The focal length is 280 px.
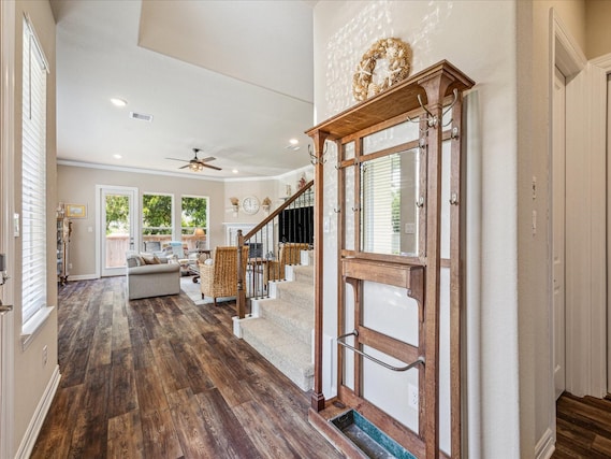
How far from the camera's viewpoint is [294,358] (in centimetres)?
231

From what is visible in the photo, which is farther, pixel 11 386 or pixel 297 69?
pixel 297 69

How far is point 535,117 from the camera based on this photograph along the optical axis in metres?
1.37

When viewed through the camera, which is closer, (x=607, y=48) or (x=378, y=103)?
(x=378, y=103)

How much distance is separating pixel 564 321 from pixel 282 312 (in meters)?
2.25

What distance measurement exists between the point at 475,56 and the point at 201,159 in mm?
5872

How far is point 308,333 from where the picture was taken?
2467 mm

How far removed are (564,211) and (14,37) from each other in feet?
11.4

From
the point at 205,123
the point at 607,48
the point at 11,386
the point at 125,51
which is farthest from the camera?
the point at 205,123

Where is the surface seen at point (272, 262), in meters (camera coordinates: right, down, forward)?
(-0.51, 0.49, 4.14)

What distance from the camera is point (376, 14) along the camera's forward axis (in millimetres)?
1669

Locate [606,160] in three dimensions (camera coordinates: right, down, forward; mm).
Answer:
(2109, -484, 2103)

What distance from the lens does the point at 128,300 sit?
4.54 m

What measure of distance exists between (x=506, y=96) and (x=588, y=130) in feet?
4.91

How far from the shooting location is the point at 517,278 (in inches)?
45.7

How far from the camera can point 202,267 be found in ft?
14.6

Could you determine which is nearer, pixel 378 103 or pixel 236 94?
pixel 378 103

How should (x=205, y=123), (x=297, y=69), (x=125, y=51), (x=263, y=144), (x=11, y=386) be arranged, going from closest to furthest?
1. (x=11, y=386)
2. (x=125, y=51)
3. (x=297, y=69)
4. (x=205, y=123)
5. (x=263, y=144)

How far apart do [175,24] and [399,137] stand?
240 centimetres

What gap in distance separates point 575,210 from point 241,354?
2957 mm

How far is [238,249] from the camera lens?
3.34 m

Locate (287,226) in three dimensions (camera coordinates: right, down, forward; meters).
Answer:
(-0.52, -0.08, 7.59)

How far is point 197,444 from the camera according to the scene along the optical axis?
62.6 inches
